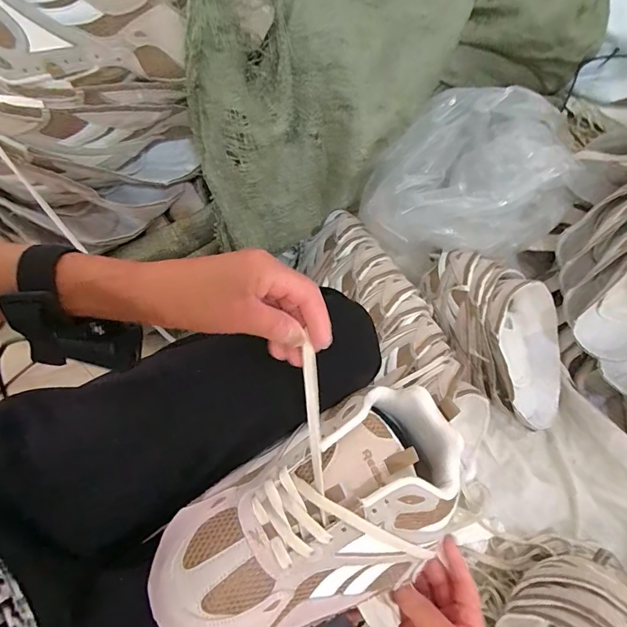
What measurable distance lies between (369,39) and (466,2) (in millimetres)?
138

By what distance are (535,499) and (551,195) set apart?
49.5 cm

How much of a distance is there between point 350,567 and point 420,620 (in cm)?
6.7

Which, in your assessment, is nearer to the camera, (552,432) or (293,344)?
(293,344)

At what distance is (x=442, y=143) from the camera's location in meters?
0.63

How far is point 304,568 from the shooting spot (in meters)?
0.28

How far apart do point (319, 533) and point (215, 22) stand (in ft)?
1.39

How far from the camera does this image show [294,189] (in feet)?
1.77

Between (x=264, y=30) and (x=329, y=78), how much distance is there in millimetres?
85

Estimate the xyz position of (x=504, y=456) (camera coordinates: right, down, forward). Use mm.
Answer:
(312, 233, 672)

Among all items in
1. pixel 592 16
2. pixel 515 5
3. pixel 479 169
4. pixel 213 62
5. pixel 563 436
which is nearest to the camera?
pixel 213 62

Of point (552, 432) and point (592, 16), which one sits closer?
point (552, 432)

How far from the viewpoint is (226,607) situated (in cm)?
26.8

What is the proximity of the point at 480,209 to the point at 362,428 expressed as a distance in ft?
1.41

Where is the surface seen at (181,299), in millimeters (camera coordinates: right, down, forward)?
(-77, -8, 242)

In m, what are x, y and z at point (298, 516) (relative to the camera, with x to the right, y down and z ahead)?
(-0.011, 0.142, 0.287)

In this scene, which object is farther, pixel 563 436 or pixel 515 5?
pixel 515 5

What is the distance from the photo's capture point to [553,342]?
0.71 meters

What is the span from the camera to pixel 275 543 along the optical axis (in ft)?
0.93

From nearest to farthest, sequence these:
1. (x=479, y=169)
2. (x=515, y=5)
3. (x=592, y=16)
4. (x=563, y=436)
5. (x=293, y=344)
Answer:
(x=293, y=344) < (x=479, y=169) < (x=563, y=436) < (x=515, y=5) < (x=592, y=16)

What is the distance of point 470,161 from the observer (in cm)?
61.6

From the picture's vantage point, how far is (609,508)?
2.085 feet

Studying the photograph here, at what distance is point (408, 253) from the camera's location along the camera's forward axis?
757mm
